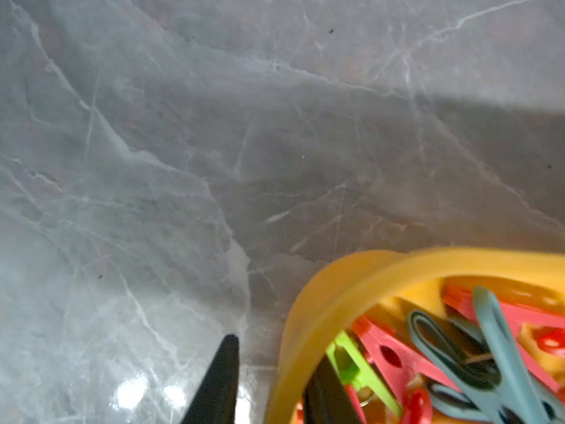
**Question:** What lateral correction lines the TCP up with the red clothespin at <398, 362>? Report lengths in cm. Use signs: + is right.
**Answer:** +4.6

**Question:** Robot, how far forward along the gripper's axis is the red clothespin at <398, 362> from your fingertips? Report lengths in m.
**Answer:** 0.008

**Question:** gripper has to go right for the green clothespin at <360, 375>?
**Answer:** Yes

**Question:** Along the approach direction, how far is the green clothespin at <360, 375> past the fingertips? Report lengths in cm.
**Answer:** 0.6

